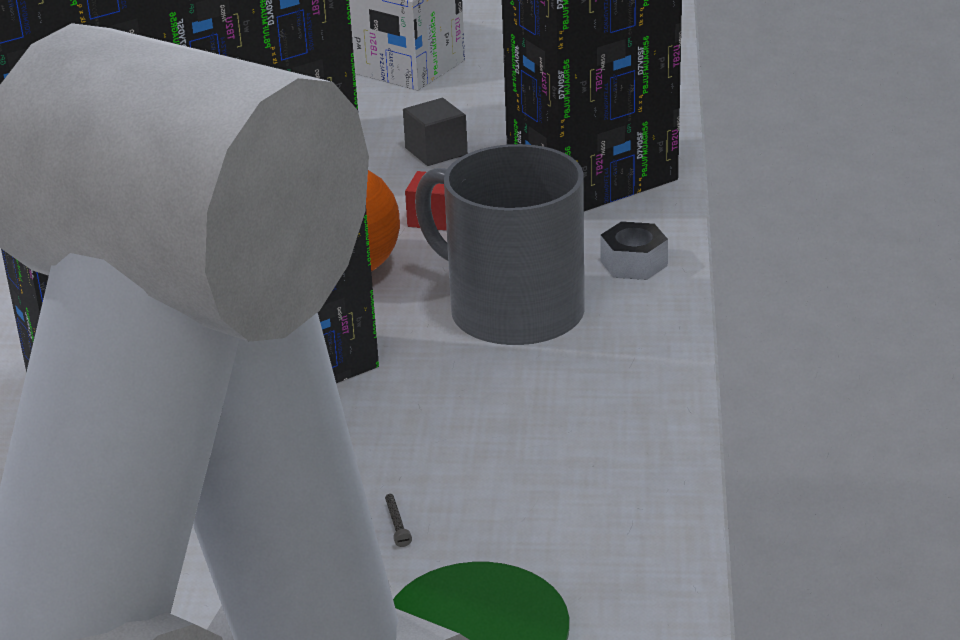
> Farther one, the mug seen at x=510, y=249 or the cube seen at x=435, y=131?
cube
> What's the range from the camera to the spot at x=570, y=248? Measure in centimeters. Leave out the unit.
112.2
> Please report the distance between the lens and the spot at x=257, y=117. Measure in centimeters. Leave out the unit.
48.8
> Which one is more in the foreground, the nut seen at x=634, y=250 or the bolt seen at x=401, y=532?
bolt
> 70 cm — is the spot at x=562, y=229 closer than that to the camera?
No.
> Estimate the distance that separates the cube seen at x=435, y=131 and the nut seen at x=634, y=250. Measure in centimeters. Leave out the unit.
21.2
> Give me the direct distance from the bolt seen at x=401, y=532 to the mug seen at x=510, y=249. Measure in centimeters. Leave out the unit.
20.9
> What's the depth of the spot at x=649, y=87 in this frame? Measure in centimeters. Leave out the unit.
125.8
